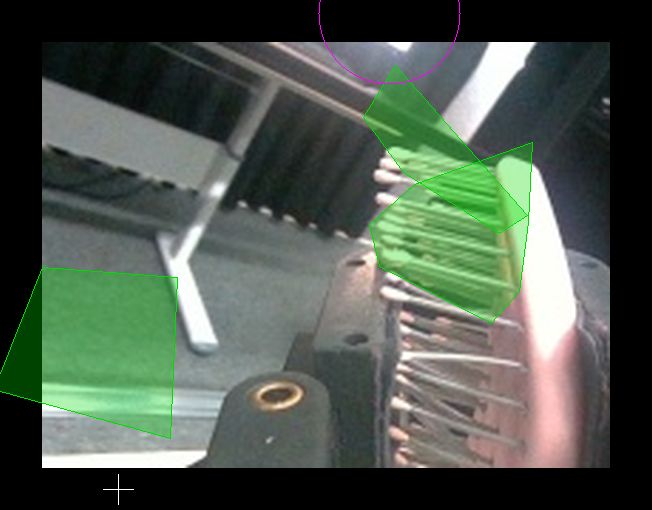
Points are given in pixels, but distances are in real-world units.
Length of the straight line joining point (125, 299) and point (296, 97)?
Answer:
approx. 0.93 m
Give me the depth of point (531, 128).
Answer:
approx. 1.30 m
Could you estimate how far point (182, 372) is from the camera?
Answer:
approx. 1.51 m
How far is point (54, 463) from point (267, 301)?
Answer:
approx. 1.54 m
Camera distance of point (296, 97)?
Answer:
approx. 2.15 m
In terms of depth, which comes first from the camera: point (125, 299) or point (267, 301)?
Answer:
point (125, 299)
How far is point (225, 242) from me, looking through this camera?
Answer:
approx. 2.13 m
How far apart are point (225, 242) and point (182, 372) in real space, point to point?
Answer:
approx. 0.70 m
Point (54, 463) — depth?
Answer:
approx. 0.42 m
